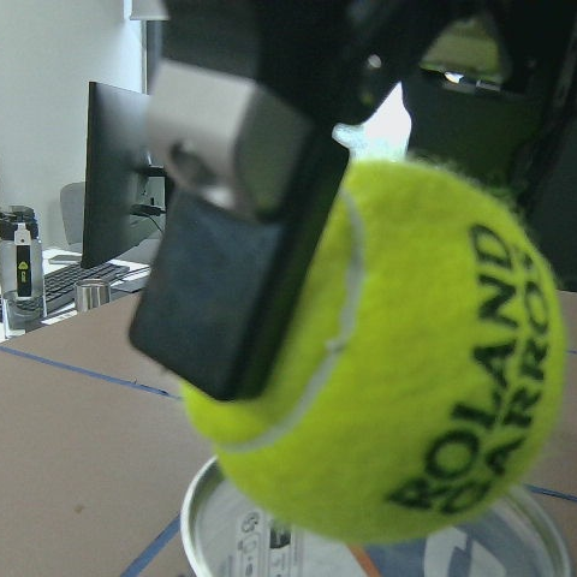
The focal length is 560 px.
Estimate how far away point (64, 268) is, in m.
1.398
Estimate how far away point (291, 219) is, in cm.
7.4
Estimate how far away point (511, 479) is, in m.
0.096
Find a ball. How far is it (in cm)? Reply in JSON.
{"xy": [410, 402], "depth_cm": 8.1}
